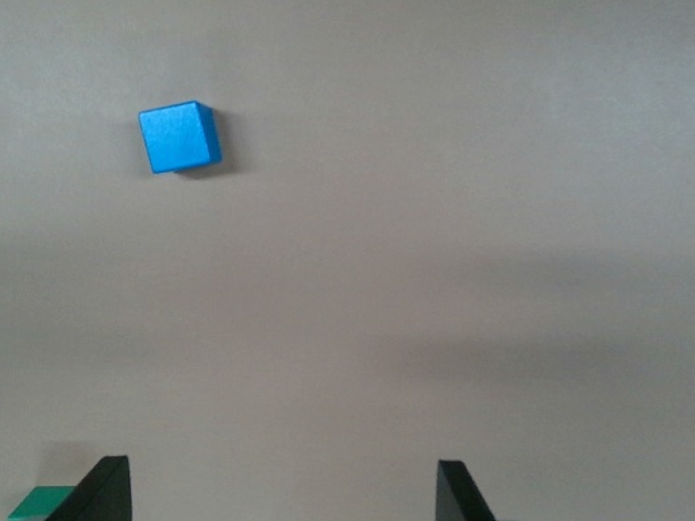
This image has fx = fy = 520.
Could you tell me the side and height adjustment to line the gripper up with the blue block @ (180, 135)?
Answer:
Slide 100 mm left and 147 mm up.
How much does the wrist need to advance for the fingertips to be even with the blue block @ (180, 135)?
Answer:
269 mm along the approach axis.
